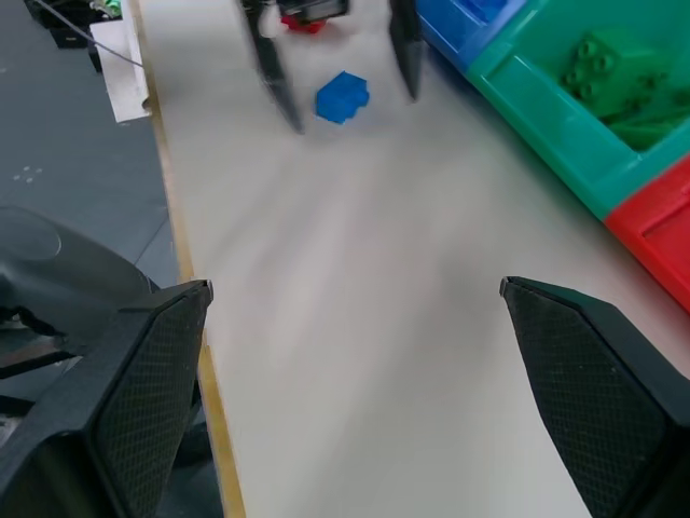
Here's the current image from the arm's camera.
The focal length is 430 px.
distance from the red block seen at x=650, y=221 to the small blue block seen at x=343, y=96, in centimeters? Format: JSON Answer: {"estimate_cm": 17.6}
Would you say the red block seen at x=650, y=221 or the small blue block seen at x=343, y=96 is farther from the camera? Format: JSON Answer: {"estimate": "small blue block"}
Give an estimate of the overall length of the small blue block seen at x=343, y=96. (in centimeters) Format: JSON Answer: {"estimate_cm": 3.6}
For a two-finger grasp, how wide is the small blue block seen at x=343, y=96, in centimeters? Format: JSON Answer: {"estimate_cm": 2.5}
